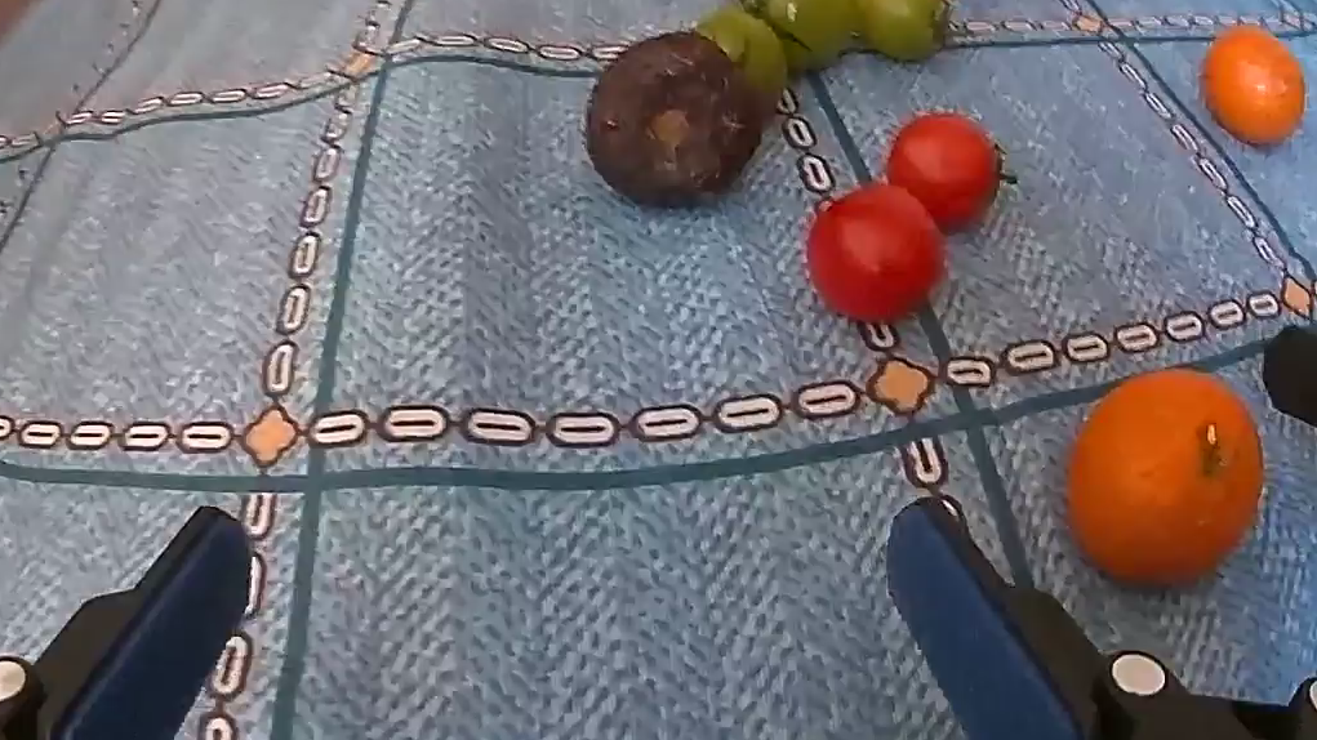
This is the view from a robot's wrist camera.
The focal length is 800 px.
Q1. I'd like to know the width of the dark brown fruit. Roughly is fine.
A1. Approximately 4 centimetres.

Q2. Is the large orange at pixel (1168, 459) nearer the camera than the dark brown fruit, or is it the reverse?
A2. It looks like the large orange is nearer.

